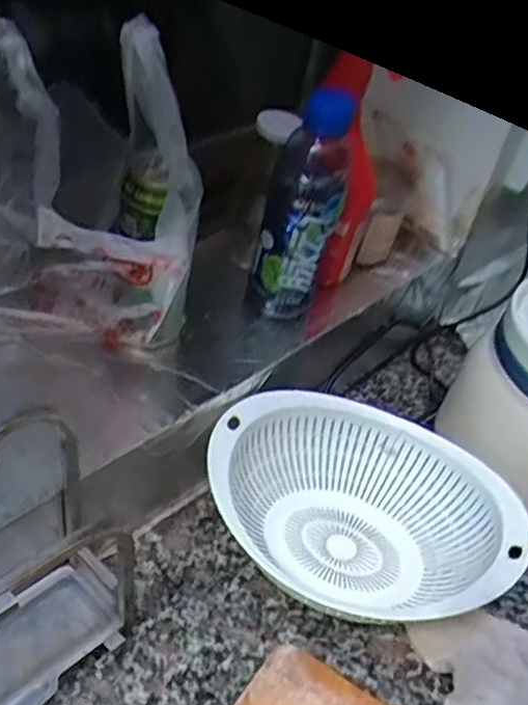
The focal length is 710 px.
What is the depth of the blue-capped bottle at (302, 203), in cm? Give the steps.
Opposite edges: (340, 90), (269, 318)
Physical size ≈ 22.1 cm
Apparent size = √((340 - 269)² + (318 - 90)²) = 239 px
Distance from the camera = focal length · physical size / apparent size = 710 · 22.1 / 239 = 65.7 cm
